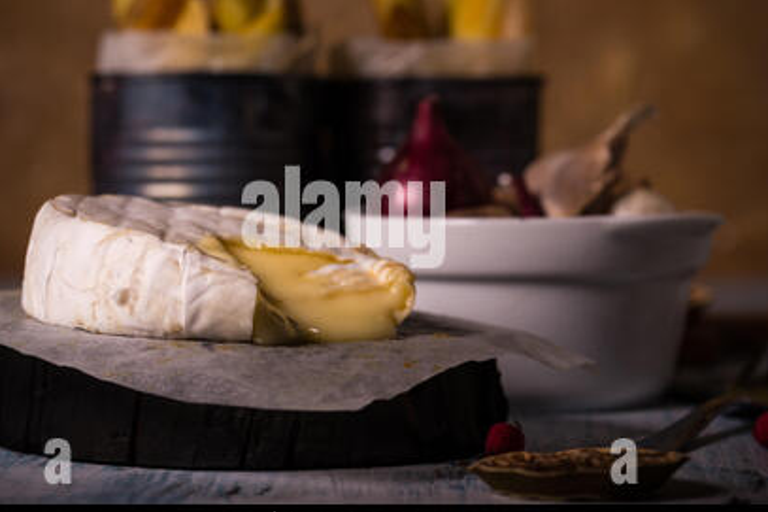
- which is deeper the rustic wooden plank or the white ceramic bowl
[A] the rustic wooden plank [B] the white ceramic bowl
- [B]
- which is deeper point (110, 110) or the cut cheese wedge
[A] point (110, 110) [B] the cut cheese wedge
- [A]
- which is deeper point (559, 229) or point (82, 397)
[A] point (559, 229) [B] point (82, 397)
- [A]
